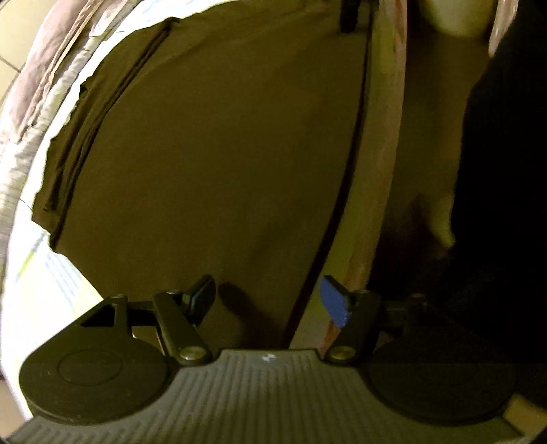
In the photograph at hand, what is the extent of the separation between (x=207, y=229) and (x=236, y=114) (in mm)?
109

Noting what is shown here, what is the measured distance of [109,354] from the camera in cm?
5.2

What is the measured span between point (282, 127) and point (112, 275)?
0.714ft

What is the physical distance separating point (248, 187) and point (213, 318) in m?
0.103

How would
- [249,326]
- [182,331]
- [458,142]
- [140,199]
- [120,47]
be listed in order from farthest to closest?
[458,142], [120,47], [140,199], [249,326], [182,331]

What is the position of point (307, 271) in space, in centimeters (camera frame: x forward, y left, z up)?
(17.0, -2.4, -3.2)

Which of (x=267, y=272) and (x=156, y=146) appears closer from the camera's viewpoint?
(x=267, y=272)

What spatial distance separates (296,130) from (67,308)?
36.1 cm

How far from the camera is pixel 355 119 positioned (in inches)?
7.28

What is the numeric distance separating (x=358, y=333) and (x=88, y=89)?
2.087 ft

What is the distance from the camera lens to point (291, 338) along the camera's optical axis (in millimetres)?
162

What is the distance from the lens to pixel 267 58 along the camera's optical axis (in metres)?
0.229

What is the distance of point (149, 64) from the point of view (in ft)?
1.102

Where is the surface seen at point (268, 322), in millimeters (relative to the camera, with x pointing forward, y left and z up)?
(168, 2, -68)

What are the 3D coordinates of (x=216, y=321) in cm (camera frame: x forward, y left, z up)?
(17.7, 4.0, -7.1)

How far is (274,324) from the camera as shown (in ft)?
0.548

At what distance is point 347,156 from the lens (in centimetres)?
18.1

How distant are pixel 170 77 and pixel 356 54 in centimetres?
23.4

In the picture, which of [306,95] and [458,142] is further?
[458,142]

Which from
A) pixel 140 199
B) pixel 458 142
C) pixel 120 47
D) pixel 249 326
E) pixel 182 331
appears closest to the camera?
pixel 182 331

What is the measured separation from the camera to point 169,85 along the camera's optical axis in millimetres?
277

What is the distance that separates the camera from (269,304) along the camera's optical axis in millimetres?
171
